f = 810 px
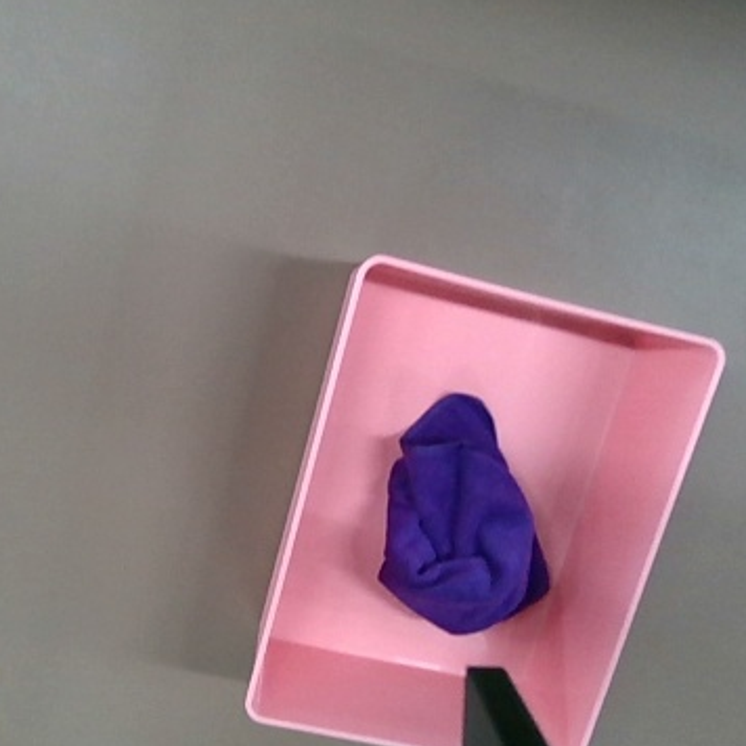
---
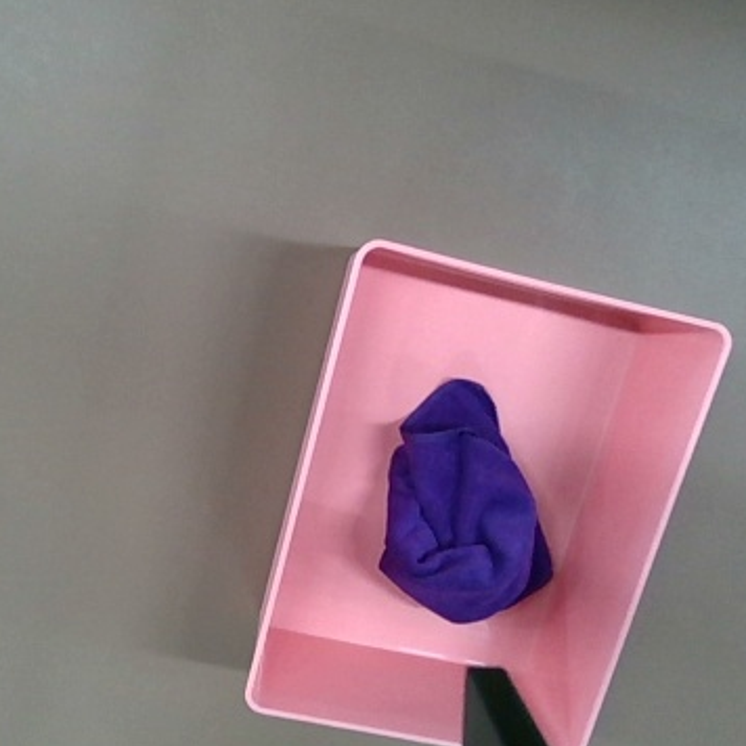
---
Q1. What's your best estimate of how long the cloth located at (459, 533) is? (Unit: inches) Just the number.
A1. 6.0

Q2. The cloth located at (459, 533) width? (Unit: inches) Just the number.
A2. 4.2

